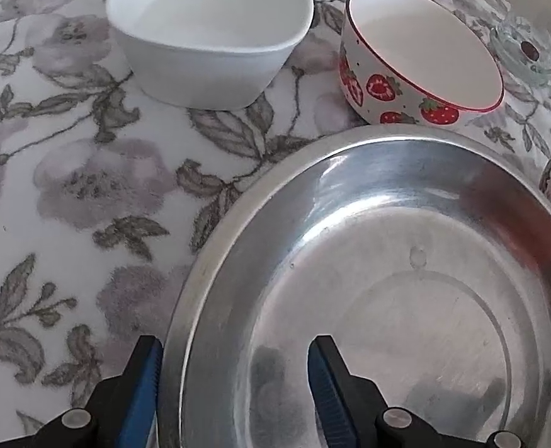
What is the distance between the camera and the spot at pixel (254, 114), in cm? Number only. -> 22.6
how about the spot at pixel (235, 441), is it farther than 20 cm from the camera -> no
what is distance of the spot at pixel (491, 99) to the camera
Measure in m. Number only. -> 0.205
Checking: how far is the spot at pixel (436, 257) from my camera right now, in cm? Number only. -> 17.9
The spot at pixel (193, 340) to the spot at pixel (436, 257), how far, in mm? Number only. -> 126
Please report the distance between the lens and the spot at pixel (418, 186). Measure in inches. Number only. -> 7.1
